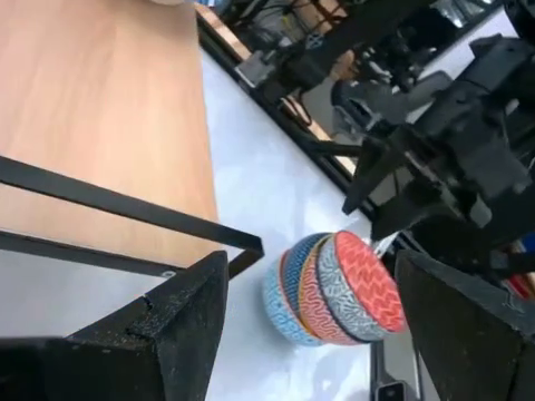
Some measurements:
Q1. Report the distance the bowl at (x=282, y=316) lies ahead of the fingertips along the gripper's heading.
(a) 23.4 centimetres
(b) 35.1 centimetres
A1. a

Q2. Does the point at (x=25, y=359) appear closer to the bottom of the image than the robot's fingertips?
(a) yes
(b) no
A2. a

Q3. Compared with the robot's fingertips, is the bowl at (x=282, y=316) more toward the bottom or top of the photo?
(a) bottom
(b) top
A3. a

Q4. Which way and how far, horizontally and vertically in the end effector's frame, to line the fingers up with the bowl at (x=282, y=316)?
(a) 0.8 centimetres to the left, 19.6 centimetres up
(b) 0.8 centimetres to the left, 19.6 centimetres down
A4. b

